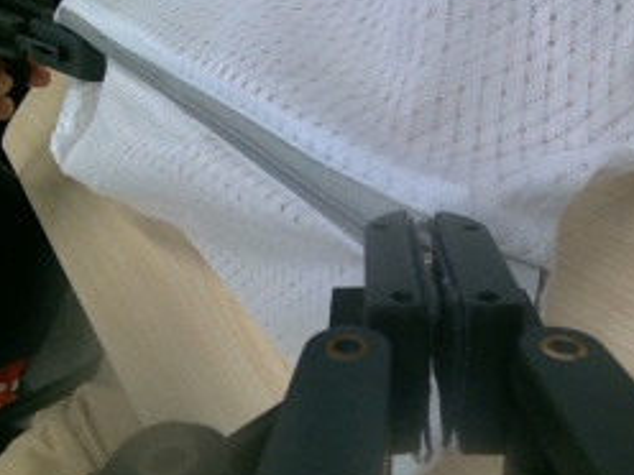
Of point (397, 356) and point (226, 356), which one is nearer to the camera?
point (397, 356)

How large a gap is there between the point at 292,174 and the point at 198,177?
0.148 ft

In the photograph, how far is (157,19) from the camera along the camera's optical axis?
227mm

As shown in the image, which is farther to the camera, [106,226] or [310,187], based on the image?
[106,226]

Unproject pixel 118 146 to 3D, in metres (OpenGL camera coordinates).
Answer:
(-0.081, 0.037, -0.236)

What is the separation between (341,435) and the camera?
54 mm

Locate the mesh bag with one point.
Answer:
[548, 72]

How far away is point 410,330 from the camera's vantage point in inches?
2.97

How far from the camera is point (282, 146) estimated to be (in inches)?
6.70

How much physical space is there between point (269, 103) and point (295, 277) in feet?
0.182

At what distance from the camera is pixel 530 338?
6.8 centimetres

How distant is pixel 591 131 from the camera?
144 millimetres

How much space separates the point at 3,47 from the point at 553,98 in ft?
0.798

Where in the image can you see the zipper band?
(267, 159)

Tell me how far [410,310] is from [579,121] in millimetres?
102

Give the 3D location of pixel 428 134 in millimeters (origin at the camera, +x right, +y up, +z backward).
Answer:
(34, 31, -164)

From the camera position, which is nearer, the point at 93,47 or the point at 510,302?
the point at 510,302

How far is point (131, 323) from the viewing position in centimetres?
29.7

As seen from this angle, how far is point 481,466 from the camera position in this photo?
0.503ft
